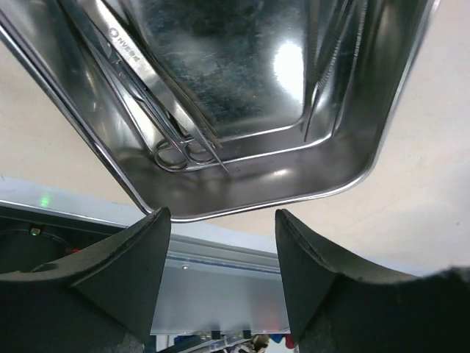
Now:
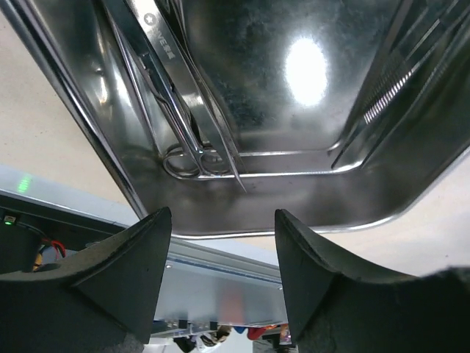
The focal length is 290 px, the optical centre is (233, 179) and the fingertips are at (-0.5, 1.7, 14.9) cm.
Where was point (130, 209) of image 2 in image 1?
[137, 210]
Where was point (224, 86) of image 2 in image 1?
[187, 79]
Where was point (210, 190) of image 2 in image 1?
[200, 179]
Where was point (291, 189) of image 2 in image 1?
[274, 167]
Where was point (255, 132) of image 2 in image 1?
[227, 117]
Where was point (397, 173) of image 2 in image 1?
[360, 134]
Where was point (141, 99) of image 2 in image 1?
[123, 102]
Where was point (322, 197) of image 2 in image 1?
[303, 170]
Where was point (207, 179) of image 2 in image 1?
[195, 169]
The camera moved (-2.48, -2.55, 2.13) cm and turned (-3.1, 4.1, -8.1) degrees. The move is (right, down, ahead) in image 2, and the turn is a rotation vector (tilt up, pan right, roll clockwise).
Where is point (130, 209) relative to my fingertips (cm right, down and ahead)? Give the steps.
In image 1: (137, 210)
Lens distortion: small
With the camera's turn undone = (137, 210) rotated by (3.1, -4.1, 8.1) degrees = (111, 179)
Disparity in y = 179 − 209 = -30 px
Pixels from centre = 179 − 179 = 0 px
Depth = (focal length × move down − pixels from centre × move ahead) ÷ disparity = (290 × (-2.55) − 0 × 2.13) ÷ (-30) = (-739.5 − 0) ÷ (-30) = -739.5 ÷ (-30) = 24.6 cm
Right of the camera = (x − centre x) × depth ÷ focal length = (130 − 233) × 24.6 ÷ 290 = -8.7 cm
Down from the camera = (y − centre y) × depth ÷ focal length = (209 − 179) × 24.6 ÷ 290 = 2.5 cm
Offset = (right, down, depth) − fingertips = (-8.7, 2.5, 24.6) − (-0.5, 1.7, 14.9) = (-8.2, 0.8, 9.7) cm
Between the fingers? no
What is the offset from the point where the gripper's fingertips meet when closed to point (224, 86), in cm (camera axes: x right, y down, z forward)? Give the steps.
In image 1: (187, 79)
Lens distortion: small
With the camera's turn undone = (187, 79) rotated by (3.1, -4.1, 8.1) degrees = (181, 53)
Disparity in x = 181 − 224 = -43 px
Pixels from centre = 181 − 233 = -52 px
Depth = (focal length × move right − pixels from centre × move ahead) ÷ disparity = (290 × (-2.48) − (-52) × 2.13) ÷ (-43) = (-719.2 − (-110.76)) ÷ (-43) = -608.44 ÷ (-43) = 14.1 cm
Right of the camera = (x − centre x) × depth ÷ focal length = (224 − 233) × 14.1 ÷ 290 = -0.4 cm
Down from the camera = (y − centre y) × depth ÷ focal length = (86 − 179) × 14.1 ÷ 290 = -4.5 cm
Offset = (right, down, depth) − fingertips = (-0.4, -4.5, 14.1) − (-0.5, 1.7, 14.9) = (0.1, -6.2, -0.8) cm
Between the fingers? no
